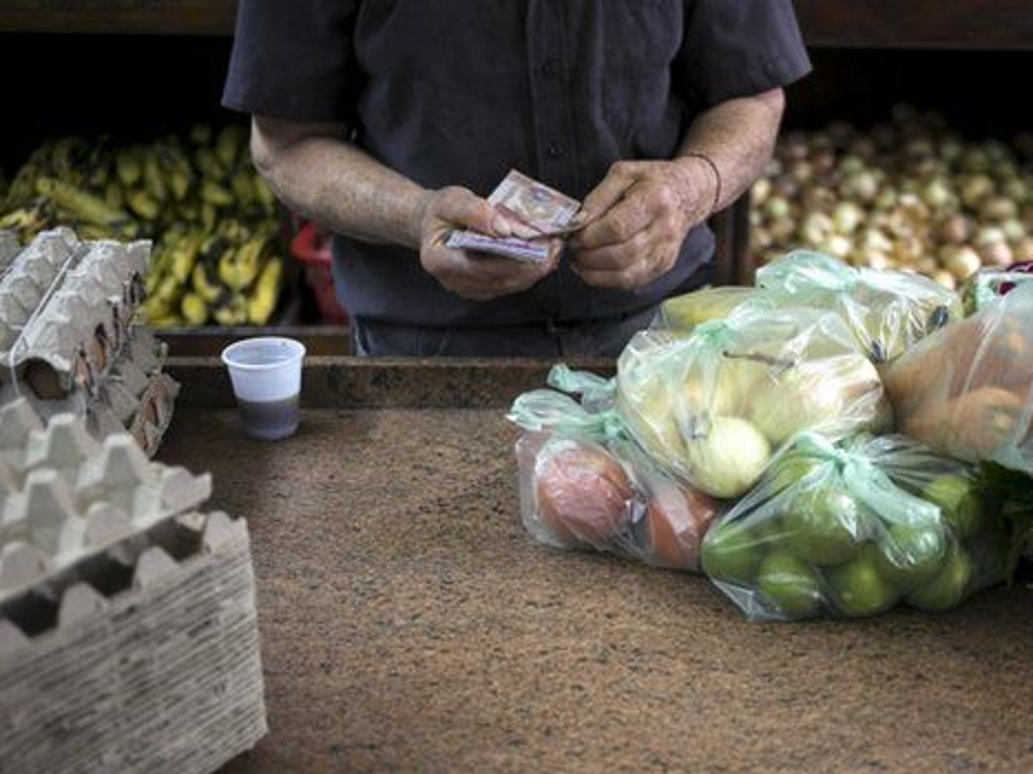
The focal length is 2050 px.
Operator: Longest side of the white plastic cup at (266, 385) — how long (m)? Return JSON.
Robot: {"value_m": 0.08}
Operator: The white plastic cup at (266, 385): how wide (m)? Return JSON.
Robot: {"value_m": 0.05}
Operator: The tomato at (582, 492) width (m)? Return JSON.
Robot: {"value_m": 0.08}
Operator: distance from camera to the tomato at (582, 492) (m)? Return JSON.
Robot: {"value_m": 1.44}
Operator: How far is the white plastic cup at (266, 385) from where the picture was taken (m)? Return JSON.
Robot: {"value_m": 1.61}
